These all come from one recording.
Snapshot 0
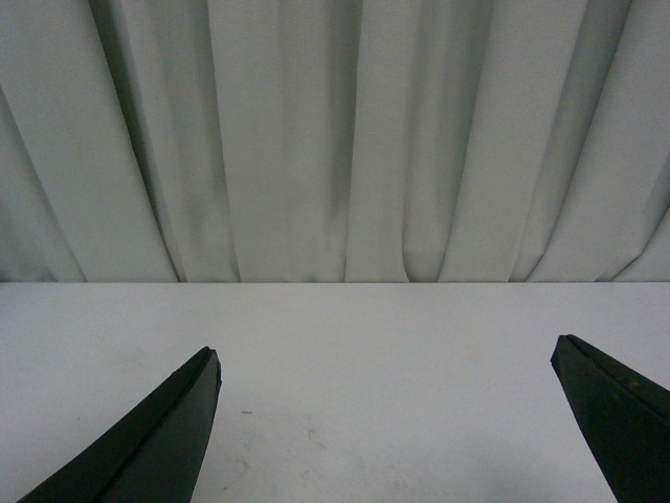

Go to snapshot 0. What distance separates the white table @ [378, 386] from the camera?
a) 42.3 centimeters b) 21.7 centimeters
a
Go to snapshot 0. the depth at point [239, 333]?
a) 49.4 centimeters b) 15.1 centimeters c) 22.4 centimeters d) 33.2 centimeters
a
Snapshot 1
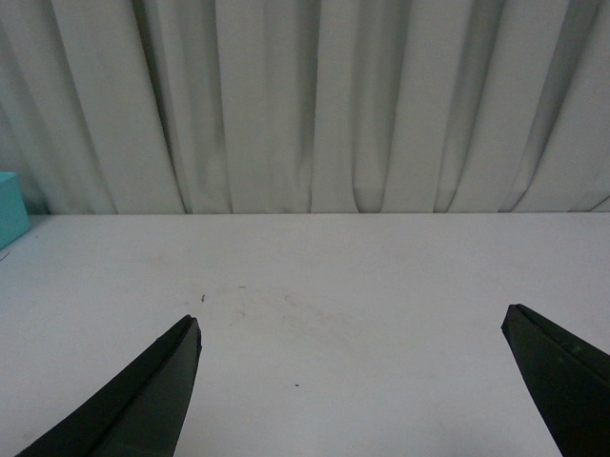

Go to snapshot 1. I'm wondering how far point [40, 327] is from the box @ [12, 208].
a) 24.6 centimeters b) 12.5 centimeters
a
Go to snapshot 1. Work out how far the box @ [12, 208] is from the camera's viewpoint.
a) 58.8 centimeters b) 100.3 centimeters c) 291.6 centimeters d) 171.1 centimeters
a
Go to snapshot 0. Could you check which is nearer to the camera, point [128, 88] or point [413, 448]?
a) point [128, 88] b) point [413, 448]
b
